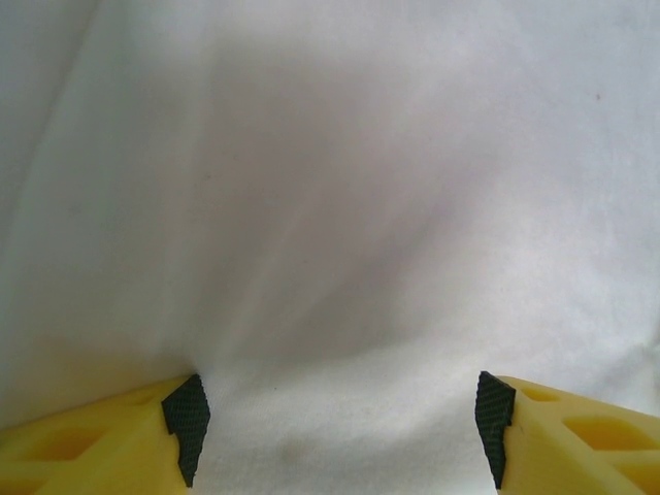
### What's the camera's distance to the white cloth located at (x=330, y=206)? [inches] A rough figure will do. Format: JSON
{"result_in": 4}

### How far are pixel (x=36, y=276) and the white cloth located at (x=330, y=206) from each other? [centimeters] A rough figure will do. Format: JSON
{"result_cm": 6}

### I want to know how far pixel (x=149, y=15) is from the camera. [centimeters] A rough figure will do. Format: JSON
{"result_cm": 8}

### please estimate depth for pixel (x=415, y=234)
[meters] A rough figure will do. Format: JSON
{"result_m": 0.12}

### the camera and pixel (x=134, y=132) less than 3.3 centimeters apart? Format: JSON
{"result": false}

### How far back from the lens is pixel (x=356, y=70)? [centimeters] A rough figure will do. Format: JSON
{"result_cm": 10}

